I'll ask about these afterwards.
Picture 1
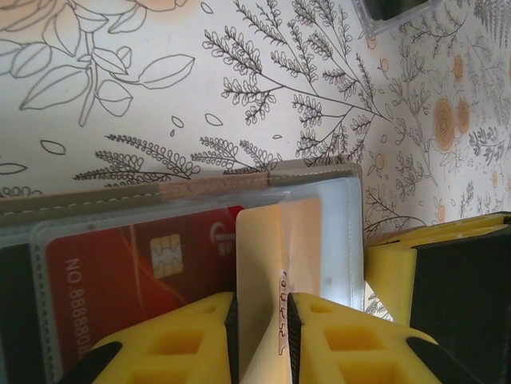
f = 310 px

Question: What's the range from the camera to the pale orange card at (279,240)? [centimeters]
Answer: 10.5

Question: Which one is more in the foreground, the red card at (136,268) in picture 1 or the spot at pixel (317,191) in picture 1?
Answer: red card at (136,268) in picture 1

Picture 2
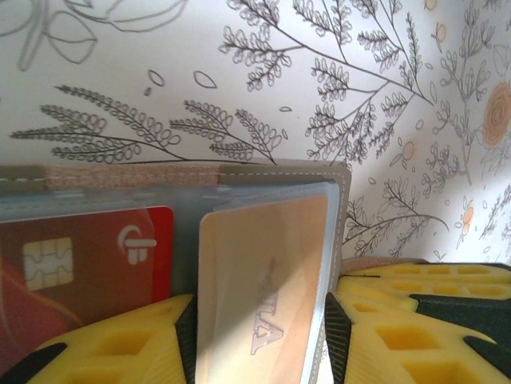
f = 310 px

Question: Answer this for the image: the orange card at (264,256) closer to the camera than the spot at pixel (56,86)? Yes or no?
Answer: No.

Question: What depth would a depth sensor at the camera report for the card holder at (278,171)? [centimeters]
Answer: 10.6

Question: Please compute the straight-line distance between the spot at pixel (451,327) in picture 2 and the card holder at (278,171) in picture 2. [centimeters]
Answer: 6.4

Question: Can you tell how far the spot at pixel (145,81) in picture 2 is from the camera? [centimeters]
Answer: 7.6

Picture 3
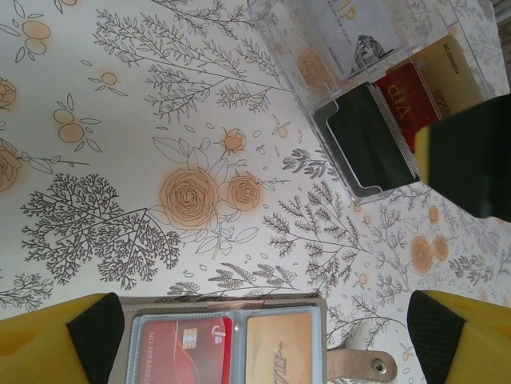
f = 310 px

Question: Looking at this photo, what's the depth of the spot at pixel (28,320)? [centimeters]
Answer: 7.3

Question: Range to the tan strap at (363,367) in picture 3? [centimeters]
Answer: 23.8

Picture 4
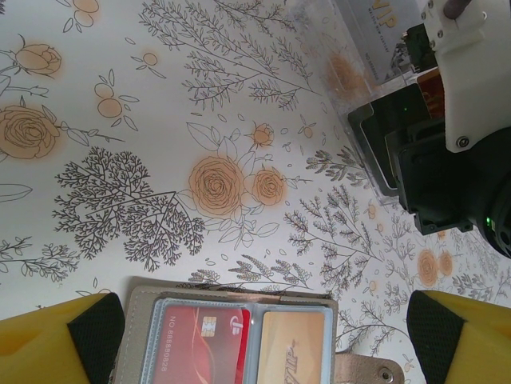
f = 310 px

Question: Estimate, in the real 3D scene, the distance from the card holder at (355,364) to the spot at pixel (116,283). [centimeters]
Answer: 19.1

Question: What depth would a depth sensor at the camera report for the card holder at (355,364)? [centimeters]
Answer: 24.2

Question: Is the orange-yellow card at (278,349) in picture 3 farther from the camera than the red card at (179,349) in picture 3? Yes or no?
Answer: Yes.

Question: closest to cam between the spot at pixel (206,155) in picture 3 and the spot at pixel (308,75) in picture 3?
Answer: spot at pixel (206,155) in picture 3

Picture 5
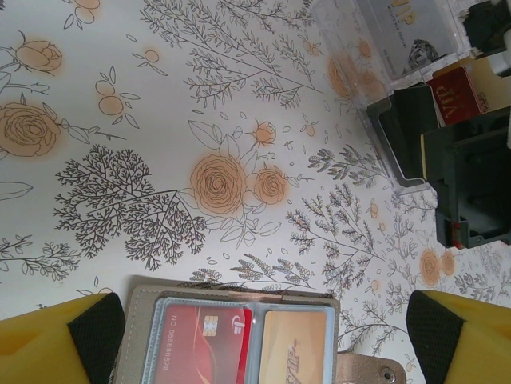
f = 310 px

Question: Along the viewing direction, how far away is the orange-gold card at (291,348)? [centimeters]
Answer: 20.7

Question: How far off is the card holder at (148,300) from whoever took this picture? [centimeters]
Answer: 16.5

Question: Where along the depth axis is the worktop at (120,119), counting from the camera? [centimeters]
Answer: 17.5

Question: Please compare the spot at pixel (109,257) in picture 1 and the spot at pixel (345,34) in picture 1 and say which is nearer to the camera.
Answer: spot at pixel (109,257) in picture 1

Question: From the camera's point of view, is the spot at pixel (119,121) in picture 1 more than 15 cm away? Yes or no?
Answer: No.

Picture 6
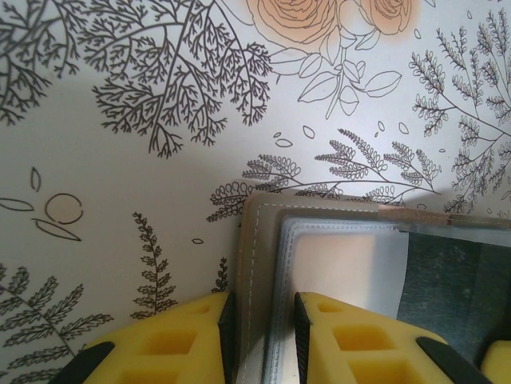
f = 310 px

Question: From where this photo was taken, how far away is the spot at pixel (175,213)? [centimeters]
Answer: 8.3

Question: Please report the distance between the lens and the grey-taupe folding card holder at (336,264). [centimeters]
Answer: 10.4

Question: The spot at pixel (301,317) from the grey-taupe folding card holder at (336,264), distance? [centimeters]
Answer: 2.9

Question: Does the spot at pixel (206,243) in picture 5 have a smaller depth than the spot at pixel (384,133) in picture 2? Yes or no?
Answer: No.

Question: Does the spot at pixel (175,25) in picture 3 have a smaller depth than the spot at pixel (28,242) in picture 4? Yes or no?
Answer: No.

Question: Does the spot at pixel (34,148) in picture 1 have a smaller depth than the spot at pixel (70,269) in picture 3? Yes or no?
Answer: Yes.

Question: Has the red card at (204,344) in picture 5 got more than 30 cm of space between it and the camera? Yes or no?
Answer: No.

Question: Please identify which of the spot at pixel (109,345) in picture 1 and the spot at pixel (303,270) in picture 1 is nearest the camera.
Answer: spot at pixel (109,345) in picture 1

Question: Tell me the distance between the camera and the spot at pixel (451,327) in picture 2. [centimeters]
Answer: 6.6

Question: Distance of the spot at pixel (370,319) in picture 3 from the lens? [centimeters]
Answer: 27.5

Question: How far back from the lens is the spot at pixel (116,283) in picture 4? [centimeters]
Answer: 16.4

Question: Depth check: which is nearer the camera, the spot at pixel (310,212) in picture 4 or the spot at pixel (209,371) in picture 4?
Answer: spot at pixel (209,371) in picture 4

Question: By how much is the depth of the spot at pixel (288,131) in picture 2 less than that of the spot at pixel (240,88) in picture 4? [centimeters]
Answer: 12.3

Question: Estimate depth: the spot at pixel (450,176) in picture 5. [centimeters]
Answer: 15.6

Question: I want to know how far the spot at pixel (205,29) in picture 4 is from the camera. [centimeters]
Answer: 21.7

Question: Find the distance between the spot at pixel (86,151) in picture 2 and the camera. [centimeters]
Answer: 7.3

